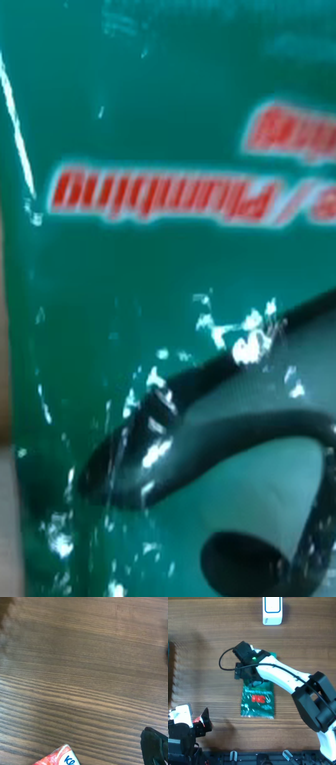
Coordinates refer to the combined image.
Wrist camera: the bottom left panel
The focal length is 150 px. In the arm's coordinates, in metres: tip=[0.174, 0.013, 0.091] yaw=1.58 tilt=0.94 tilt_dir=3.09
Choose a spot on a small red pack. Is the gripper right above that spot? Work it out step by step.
Small red pack: at (58, 759)
Going straight down, the gripper lands at: (53, 748)
Gap right in the image ≈ 0.005 m
Gap up in the image ≈ -0.011 m
Image right, in the arm's axes = (cos(yaw), sin(yaw)) = (cos(1.58), sin(1.58)) = (-0.009, 1.000)
Image up, in the arm's axes = (-sin(yaw), cos(yaw)) = (-1.000, -0.009)
Move = gap right * image right + gap up * image up = 0.005 * (-0.009, 1.000) + (-0.011) * (-1.000, -0.009) = (0.011, 0.005) m
New position = tip + move = (0.174, 0.013) + (0.011, 0.005) = (0.185, 0.018) m
Distance to move = sqrt(0.011^2 + 0.005^2) = 0.012 m
Lined up (within 0.02 m)? 0.012 < 0.02, so yes
